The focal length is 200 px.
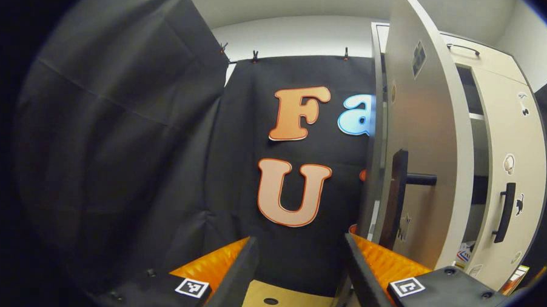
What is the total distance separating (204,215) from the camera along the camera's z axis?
81.8 cm

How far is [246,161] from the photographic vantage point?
904 mm

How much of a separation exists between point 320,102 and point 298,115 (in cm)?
12.5

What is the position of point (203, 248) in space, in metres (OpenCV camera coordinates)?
(-0.350, 0.511, 0.787)

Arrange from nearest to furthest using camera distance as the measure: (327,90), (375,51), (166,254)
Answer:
(375,51)
(166,254)
(327,90)

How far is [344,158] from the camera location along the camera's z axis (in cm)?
75.1

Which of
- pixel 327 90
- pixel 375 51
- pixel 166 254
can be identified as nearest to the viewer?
pixel 375 51

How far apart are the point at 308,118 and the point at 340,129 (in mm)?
150

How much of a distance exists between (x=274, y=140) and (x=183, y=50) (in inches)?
24.09

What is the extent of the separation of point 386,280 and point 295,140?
2.557 feet

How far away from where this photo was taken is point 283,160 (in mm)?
831

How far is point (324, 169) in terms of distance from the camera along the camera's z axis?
2.495 ft

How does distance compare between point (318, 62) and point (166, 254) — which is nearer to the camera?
point (166, 254)

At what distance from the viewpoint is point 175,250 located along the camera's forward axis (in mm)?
644

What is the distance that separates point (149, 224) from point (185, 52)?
775 millimetres

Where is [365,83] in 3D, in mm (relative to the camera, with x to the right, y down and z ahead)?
(436, -388, 802)

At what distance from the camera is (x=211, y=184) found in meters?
0.850

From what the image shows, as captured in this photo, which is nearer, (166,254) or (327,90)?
(166,254)

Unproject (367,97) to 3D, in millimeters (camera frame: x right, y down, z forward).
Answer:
(415, -285, 760)

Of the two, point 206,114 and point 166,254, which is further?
point 206,114

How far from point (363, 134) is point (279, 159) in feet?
1.249

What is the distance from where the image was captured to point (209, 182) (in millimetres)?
852

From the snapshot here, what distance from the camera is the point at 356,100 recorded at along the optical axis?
77.5cm
